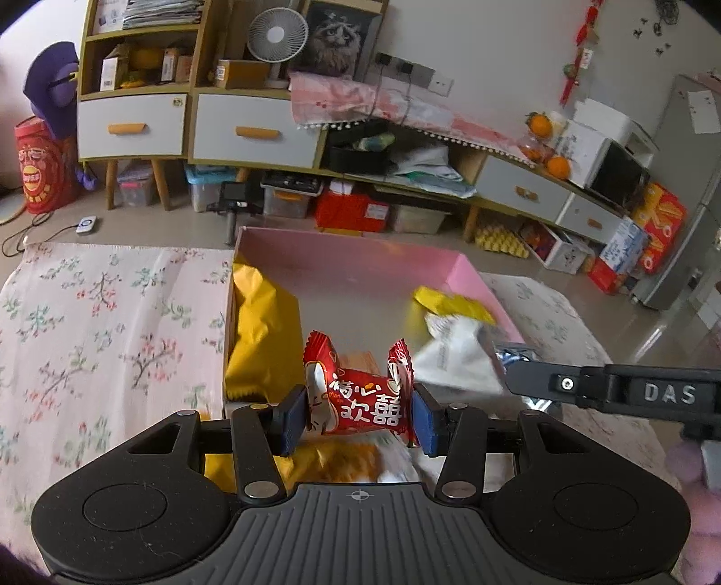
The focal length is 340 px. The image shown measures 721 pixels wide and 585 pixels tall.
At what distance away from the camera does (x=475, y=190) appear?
1.023 metres

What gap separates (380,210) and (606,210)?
1.074 metres

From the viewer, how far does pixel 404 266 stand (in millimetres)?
365

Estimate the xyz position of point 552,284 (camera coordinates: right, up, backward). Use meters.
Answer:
(0.808, 0.115, -1.264)

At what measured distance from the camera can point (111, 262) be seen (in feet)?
0.897

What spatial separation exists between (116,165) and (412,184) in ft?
3.063

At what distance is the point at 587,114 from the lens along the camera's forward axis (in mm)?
1002

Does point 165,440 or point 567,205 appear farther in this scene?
point 567,205

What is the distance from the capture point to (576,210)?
117.0cm

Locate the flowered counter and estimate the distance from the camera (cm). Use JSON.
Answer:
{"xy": [113, 315], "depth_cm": 23.4}

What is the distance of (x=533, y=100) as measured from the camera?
1.066 metres

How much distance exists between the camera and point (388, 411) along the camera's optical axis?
13.1cm

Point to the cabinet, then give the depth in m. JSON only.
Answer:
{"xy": [253, 131], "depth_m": 0.772}

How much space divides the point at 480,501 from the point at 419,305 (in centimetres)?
29.5

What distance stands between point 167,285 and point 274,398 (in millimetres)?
172

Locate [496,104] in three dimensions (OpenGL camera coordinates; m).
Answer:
(0.534, 0.820, -1.075)

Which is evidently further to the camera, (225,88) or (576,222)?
(576,222)

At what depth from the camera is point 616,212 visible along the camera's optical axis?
1.208m

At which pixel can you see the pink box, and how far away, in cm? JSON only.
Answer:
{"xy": [361, 279], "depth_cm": 35.3}

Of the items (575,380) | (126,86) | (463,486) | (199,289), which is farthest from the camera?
(126,86)
